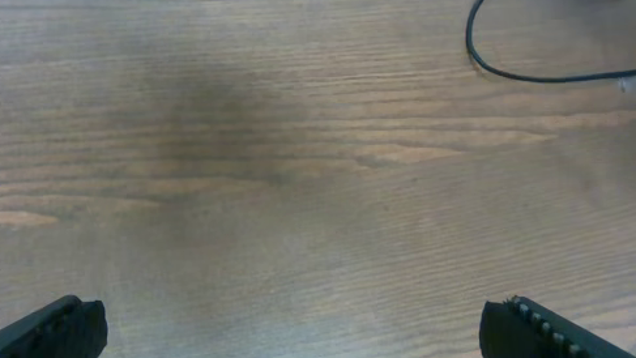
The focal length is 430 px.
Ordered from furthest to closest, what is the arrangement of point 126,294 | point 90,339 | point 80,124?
1. point 80,124
2. point 126,294
3. point 90,339

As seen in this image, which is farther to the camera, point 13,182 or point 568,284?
point 568,284

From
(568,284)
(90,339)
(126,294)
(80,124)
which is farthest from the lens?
(568,284)

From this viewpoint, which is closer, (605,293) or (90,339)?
(90,339)

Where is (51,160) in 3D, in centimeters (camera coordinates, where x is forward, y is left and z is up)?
(32.0, 20.9, 1.5)

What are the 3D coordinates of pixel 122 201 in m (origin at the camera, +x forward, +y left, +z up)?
(0.321, 0.152, -0.018)

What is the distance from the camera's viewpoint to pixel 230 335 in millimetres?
307

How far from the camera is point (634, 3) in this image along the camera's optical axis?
1.673ft

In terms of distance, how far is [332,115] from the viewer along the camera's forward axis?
0.382 metres

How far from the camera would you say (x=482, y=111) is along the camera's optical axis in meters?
0.416

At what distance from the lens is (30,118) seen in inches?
12.89

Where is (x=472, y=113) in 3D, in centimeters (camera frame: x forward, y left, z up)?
(41.3, -14.7, 6.3)

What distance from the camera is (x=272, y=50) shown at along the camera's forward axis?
1.288ft

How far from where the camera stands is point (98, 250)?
30.7cm

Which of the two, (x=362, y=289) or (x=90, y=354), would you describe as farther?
(x=362, y=289)

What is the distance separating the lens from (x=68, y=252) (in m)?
0.302

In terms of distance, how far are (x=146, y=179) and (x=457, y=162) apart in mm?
270

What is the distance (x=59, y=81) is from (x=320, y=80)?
22.5 centimetres

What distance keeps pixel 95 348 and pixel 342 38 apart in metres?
0.373

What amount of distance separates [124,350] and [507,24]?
474 mm

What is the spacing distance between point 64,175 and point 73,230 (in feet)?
0.148

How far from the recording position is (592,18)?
19.20 inches

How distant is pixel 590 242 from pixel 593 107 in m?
0.145
